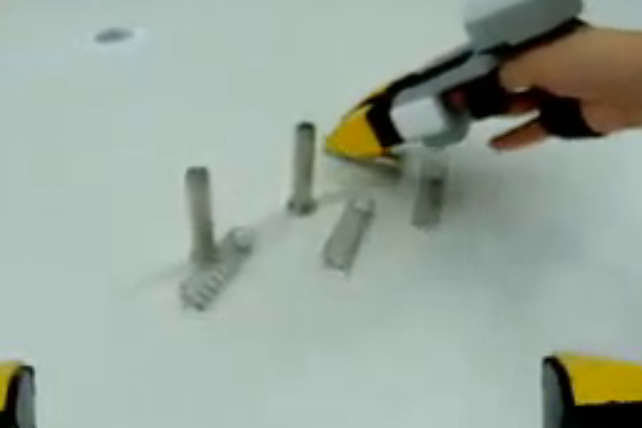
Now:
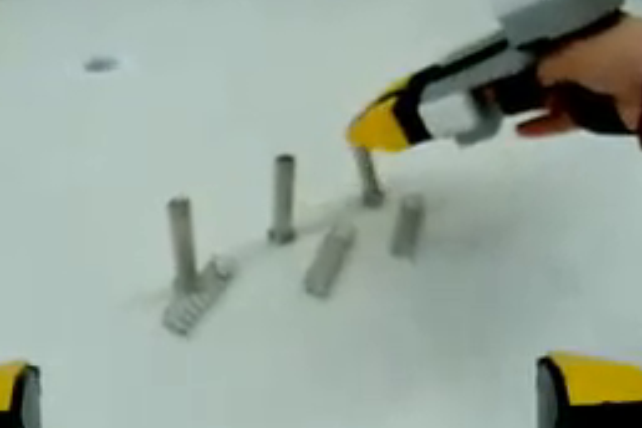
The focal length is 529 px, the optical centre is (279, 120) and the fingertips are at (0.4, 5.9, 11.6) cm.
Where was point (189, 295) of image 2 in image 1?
[207, 268]
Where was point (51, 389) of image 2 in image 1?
[45, 386]
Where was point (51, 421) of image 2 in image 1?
[49, 416]
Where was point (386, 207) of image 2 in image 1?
[407, 177]
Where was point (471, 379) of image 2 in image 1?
[490, 359]
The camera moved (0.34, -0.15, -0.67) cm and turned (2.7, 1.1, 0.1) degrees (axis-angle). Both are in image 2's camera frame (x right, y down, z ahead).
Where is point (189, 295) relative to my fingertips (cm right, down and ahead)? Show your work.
Same point in image 1: (207, 268)
Lens distortion: small
Corrected for the turn = (207, 268) rotated by (-2.7, -1.1, -0.1) degrees = (196, 296)
Disparity in x = 196 − 189 = 7 px, too small to triangulate
Estimated depth ≈ 27.8 cm
Right of the camera ≈ -5.0 cm
Down from the camera ≈ 9.7 cm
Offset = (right, down, depth) − fingertips = (-5.0, 9.7, 27.8) − (0.4, 5.9, 11.6) = (-5.4, 3.8, 16.2) cm
Between the fingers? no
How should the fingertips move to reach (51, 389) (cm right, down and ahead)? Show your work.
Same point in image 1: (45, 386)
Lens distortion: too large to triangulate
Estimated depth ≈ 21.4 cm
Right of the camera ≈ -11.0 cm
Down from the camera ≈ 13.0 cm
Offset = (right, down, depth) − fingertips = (-11.0, 13.0, 21.4) − (0.4, 5.9, 11.6) = (-11.4, 7.1, 9.8) cm
Between the fingers? no
